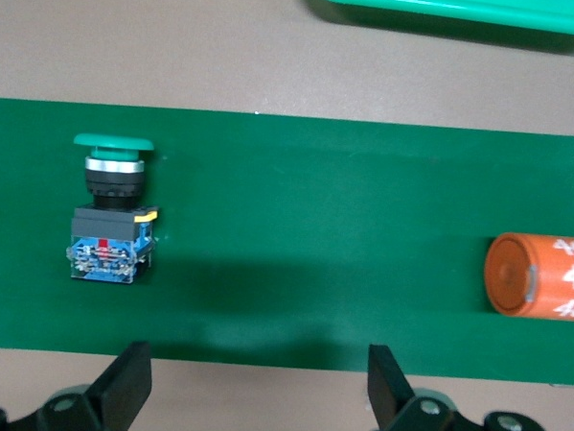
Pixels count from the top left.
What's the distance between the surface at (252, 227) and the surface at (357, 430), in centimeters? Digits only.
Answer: 20.0
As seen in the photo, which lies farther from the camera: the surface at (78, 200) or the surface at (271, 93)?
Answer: surface at (271, 93)
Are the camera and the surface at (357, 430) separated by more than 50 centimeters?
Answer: No.
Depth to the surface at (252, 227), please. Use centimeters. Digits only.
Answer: 21.7
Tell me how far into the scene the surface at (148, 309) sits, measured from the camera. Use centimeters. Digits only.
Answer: 21.9
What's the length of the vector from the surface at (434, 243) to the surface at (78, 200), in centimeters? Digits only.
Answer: 21.1
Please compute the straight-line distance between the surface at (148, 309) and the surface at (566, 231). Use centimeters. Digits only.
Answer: 25.3
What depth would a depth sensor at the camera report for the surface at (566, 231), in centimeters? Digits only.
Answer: 21.8
